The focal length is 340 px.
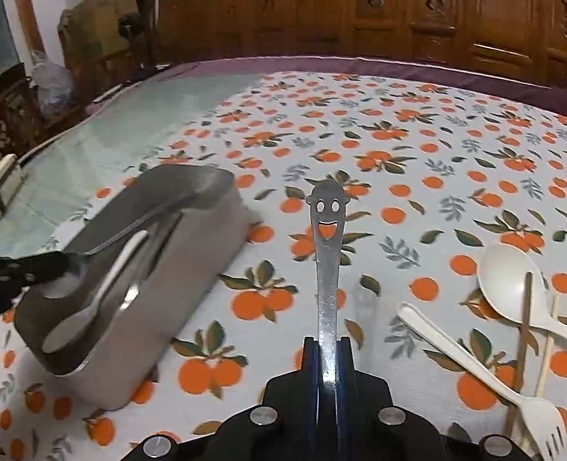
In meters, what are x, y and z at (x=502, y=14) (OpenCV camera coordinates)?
(0.691, -0.758, 0.800)

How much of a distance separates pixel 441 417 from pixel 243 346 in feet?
0.438

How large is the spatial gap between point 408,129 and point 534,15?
3.075 ft

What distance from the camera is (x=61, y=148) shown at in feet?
2.258

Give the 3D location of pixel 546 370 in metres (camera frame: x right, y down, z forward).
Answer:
(0.164, 0.085, 0.153)

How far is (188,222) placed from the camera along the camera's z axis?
327 millimetres

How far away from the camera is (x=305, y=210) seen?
311 millimetres

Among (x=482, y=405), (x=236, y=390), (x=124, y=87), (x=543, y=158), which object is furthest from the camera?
(x=124, y=87)

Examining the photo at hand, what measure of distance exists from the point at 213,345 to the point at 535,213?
0.998 ft

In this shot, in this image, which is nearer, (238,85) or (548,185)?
(548,185)

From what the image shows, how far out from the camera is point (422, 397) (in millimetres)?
167

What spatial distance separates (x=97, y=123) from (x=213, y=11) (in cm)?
107.9

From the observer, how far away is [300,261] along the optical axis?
26.6 cm

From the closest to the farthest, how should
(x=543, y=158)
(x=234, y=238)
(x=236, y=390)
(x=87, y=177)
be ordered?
(x=236, y=390), (x=234, y=238), (x=543, y=158), (x=87, y=177)

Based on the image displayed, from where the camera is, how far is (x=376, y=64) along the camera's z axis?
1.038 meters

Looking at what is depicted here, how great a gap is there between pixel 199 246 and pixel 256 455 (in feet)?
0.621

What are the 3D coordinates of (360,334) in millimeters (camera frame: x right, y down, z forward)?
(49, 66, 208)

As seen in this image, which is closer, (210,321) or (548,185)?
(210,321)

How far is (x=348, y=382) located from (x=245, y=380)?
129 millimetres

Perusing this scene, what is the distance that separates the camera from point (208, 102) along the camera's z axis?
2.022 ft

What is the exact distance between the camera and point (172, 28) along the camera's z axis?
1.620 m

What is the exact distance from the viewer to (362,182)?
1.087ft

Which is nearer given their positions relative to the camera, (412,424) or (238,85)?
(412,424)
